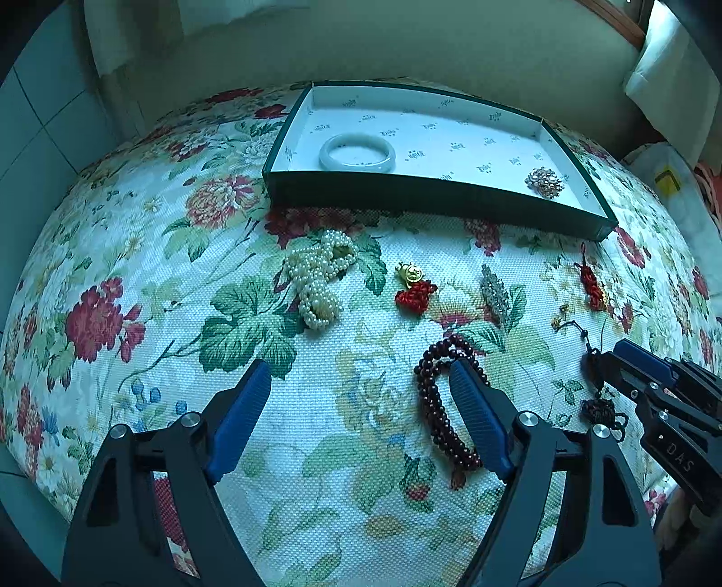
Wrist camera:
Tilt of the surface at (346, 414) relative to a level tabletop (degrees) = 0
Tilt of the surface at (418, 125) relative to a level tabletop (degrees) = 1
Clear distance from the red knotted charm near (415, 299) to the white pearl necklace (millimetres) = 30
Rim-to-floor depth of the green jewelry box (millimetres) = 34
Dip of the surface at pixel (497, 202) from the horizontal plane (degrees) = 85
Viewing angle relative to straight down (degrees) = 29
